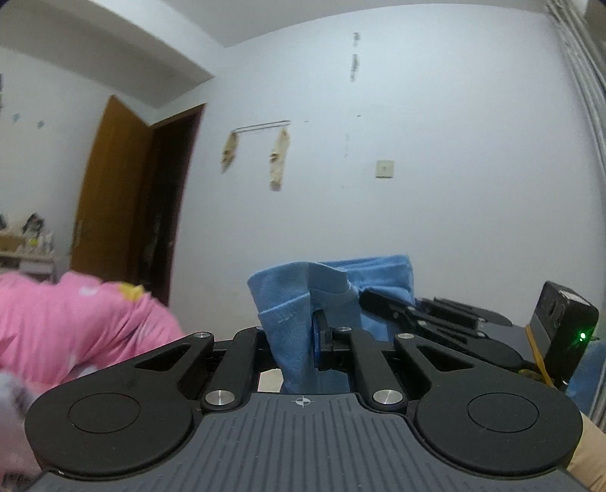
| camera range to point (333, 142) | 1.37 m. |
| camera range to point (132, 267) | 2.24 m. |
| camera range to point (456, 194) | 1.07 m. |
